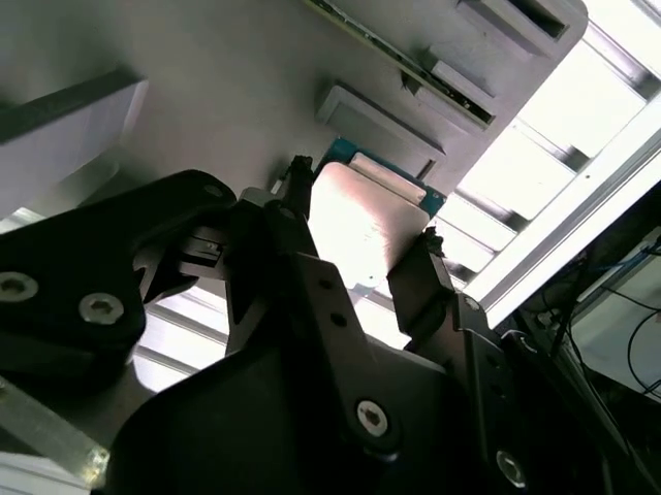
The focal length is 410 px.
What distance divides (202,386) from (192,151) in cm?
14.7

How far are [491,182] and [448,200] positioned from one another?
0.022 meters

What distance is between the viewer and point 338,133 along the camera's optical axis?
17.8 centimetres

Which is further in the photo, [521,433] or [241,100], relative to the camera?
[241,100]

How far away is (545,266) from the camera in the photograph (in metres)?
0.226

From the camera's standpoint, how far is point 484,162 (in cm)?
19.6

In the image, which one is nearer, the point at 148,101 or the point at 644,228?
the point at 148,101

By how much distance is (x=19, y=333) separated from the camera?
0.056 m

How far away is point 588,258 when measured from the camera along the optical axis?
3.541 feet

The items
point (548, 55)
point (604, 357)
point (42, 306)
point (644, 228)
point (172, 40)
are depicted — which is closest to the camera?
point (42, 306)

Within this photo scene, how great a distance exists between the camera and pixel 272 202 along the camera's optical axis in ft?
0.366

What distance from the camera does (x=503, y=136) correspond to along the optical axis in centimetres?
18.9

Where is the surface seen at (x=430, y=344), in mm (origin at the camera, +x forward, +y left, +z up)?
(114, -28, -28)

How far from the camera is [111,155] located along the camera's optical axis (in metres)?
0.190

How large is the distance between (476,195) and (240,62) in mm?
127

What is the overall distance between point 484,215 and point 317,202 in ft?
0.367

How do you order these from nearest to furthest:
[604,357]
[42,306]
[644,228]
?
1. [42,306]
2. [644,228]
3. [604,357]

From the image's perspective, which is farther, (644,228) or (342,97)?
(644,228)

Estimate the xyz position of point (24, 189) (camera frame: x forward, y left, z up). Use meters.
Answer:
(0.120, 0.090, 0.017)

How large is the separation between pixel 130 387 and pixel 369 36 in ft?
0.455

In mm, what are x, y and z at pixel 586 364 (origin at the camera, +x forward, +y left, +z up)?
(1264, -803, -371)

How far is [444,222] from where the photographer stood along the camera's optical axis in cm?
21.4

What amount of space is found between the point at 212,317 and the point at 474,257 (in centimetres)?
15.9
